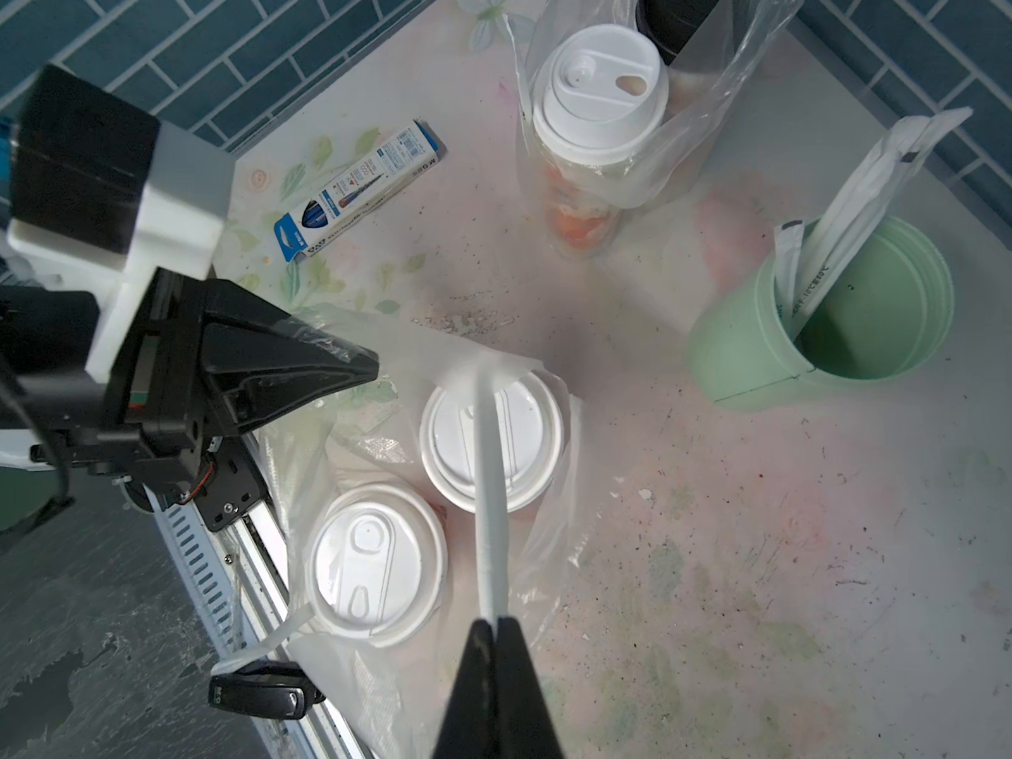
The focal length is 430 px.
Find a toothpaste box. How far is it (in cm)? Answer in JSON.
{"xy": [379, 175], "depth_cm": 47.4}
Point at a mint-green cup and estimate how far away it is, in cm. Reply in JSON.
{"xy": [877, 327], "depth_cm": 32.2}
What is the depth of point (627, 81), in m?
0.276
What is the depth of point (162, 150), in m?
0.125
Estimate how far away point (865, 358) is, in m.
0.327
